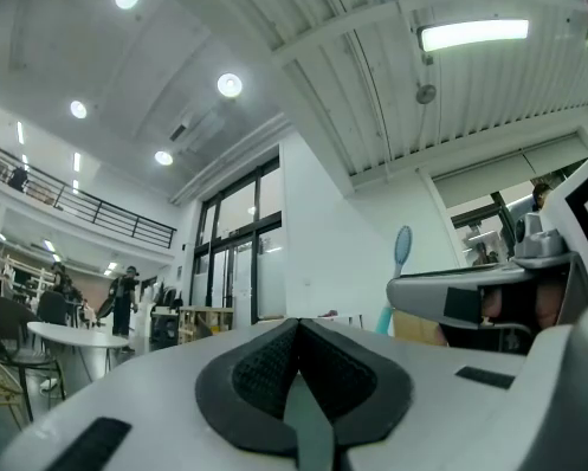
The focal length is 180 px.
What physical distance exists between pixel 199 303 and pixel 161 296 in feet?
3.163

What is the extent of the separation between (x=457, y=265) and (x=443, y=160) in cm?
136.2

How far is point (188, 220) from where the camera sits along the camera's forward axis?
4727 mm

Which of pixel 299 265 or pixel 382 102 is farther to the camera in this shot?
pixel 299 265

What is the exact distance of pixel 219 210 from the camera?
15.073 ft

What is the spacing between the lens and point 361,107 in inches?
57.58

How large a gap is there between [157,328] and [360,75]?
5.140 metres

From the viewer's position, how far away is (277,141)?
12.224 feet

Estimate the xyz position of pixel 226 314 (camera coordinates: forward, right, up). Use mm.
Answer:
(2088, -853, -999)

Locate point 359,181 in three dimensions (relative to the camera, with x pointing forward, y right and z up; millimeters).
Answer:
(2348, 908, 753)

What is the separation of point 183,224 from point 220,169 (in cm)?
196.2

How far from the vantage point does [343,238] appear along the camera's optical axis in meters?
2.349

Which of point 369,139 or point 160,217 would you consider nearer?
point 369,139

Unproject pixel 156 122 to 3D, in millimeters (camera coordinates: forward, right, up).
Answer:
(3305, -3382, 2756)

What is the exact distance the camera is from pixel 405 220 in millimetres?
1979

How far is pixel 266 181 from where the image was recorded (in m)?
3.957

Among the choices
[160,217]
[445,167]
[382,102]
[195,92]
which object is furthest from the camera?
[160,217]

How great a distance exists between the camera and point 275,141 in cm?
375.2

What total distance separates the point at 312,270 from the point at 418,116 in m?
2.311

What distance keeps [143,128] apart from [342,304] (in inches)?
227.41

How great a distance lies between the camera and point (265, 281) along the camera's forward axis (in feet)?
10.386

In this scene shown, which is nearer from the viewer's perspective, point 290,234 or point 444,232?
point 444,232

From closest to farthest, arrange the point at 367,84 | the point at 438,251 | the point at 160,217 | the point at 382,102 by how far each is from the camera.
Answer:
the point at 367,84 < the point at 382,102 < the point at 438,251 < the point at 160,217
